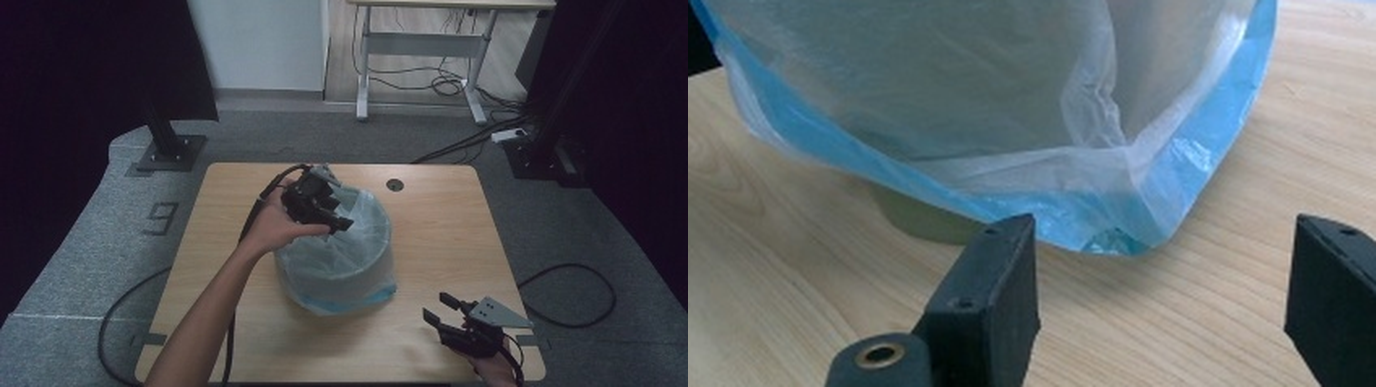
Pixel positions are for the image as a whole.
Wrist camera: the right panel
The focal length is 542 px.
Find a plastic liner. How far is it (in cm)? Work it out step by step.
Location: (1188, 165)
Edges: (731, 91), (1258, 91)
Size in pixels = 1258 - 731 = 527 px
True size ≈ 23.9 cm
Distance from the camera = focal length × true size / size in pixels = 542 × 23.9 / 527 = 24.6 cm
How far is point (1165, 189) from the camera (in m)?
0.228
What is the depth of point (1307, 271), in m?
0.101
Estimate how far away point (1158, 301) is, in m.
0.223
